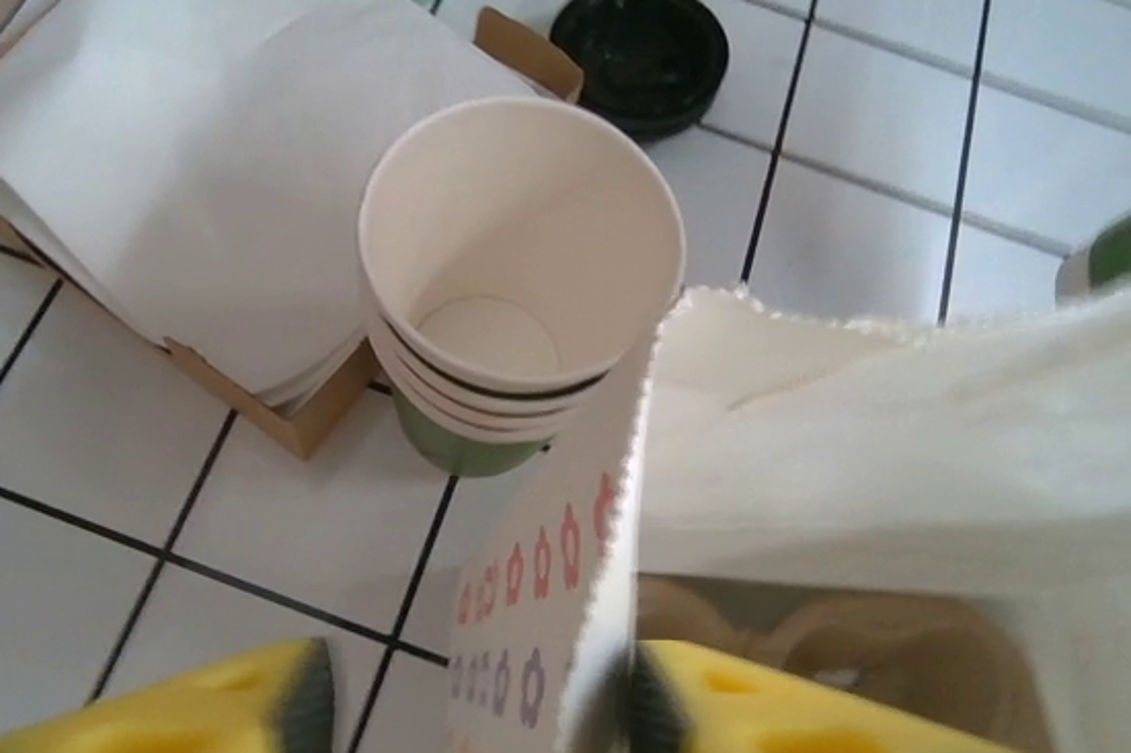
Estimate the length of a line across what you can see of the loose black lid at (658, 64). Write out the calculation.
Actual size ≈ 9.0 cm
Edge pixels: (566, 4), (713, 101)
Apparent size = √((713 − 566)² + (101 − 4)²) = 176 px
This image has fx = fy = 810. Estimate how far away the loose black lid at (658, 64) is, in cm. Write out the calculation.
Depth = focal length × actual size ÷ apparent size = 810 × 9.0 ÷ 176 = 41.4 cm
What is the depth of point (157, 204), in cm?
33.5
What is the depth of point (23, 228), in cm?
32.1
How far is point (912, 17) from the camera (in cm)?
47.2
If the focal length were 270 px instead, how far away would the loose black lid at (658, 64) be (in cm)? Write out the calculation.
Depth = focal length × actual size ÷ apparent size = 270 × 9.0 ÷ 176 = 13.8 cm
